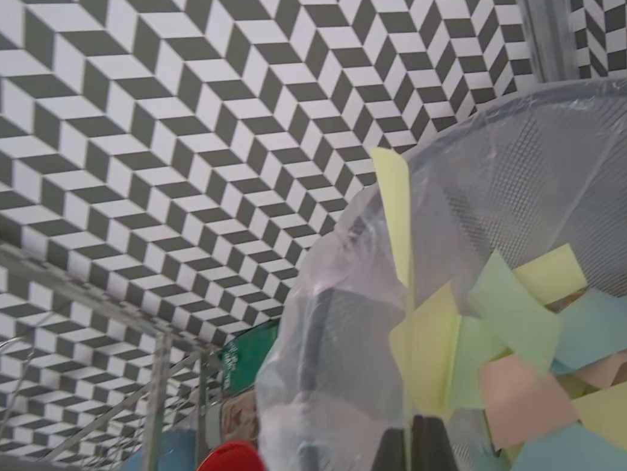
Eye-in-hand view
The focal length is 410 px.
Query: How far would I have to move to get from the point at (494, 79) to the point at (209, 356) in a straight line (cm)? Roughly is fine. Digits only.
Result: 45
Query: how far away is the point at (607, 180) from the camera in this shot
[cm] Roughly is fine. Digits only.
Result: 21
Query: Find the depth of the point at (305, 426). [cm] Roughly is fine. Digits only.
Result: 17
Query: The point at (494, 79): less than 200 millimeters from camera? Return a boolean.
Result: False
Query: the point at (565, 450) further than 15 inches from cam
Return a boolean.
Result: False
